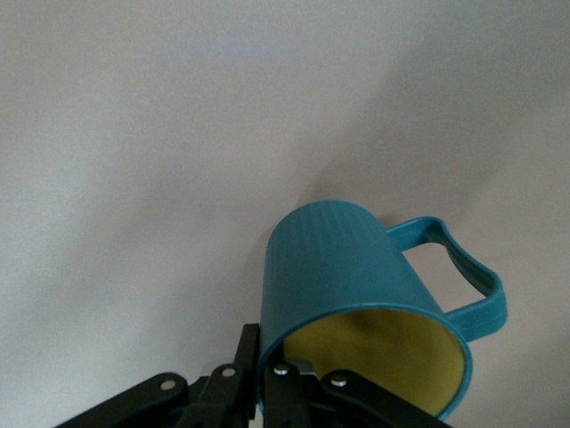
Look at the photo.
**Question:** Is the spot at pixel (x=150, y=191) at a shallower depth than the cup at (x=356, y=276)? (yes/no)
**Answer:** No

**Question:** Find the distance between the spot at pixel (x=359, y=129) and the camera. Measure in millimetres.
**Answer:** 231 millimetres

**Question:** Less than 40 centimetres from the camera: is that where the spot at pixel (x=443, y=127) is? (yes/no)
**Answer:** Yes

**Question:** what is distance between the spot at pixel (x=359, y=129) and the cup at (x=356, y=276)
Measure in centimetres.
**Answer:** 12.7 centimetres

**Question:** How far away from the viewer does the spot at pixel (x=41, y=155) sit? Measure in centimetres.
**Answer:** 23.0 centimetres

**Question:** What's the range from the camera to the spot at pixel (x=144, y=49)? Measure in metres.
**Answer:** 0.206 metres

